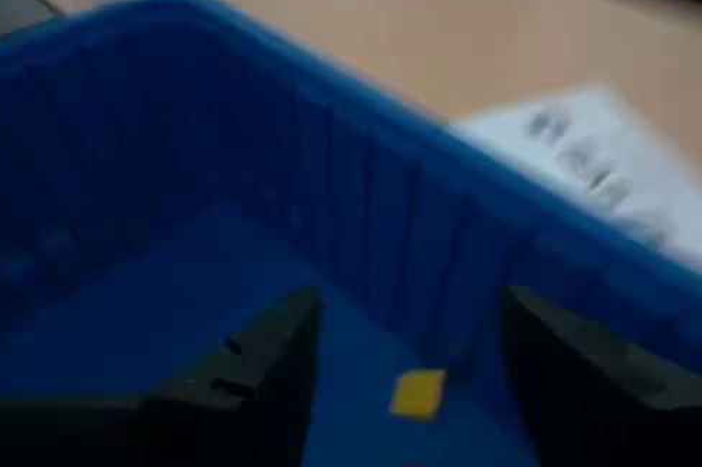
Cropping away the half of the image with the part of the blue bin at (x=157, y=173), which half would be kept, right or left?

right

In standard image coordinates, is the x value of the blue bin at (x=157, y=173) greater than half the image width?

no

